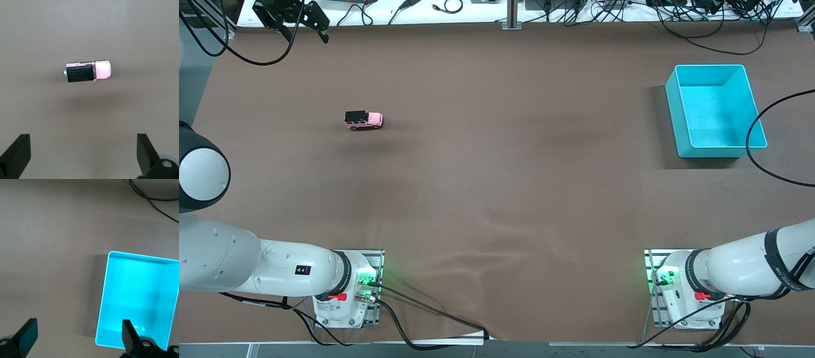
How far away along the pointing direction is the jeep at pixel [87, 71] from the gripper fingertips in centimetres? 33
